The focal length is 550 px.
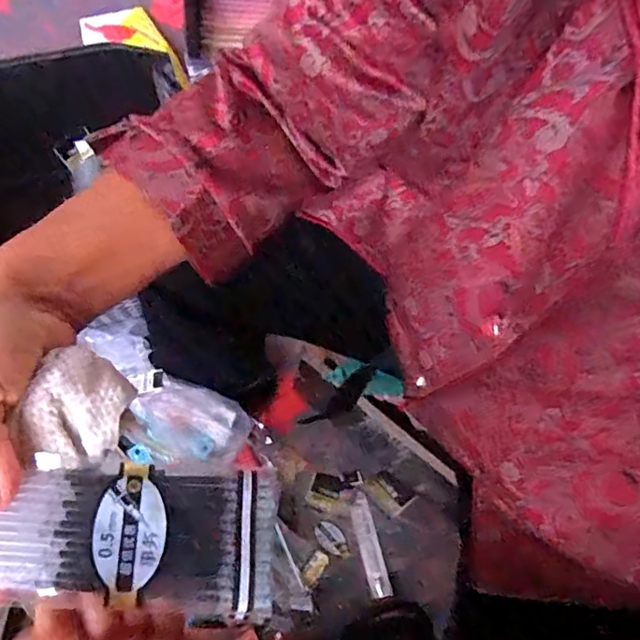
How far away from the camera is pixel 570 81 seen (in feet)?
0.65

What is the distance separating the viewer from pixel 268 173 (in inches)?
12.40

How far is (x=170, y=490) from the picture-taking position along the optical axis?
0.23 meters

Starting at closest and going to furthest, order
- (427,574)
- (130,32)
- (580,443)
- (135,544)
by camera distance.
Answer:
(135,544)
(580,443)
(427,574)
(130,32)

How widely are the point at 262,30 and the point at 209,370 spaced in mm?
489

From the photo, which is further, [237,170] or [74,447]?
[237,170]

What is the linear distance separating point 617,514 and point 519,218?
12.3cm

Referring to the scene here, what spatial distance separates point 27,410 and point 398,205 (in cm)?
21.3

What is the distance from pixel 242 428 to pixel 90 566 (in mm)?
435

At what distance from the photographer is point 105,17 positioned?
1.01m

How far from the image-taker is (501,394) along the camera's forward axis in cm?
26.3

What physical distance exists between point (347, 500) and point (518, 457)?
0.48 m

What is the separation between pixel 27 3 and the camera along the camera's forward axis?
1021 millimetres

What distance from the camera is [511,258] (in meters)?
0.24

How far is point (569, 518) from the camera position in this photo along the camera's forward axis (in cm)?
25.0

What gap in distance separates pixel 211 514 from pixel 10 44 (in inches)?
43.79

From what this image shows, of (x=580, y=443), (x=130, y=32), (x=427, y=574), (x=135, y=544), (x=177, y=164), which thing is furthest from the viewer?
(x=130, y=32)

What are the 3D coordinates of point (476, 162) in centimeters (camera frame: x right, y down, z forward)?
(5.5, -5.6, 22.9)

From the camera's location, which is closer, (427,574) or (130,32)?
(427,574)

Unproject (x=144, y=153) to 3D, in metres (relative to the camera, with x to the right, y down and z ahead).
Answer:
(-0.094, -0.083, 0.285)

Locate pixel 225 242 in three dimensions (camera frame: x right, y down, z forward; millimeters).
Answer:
(-57, -41, 315)

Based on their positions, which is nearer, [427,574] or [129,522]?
[129,522]

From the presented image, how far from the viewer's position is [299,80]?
0.940 ft
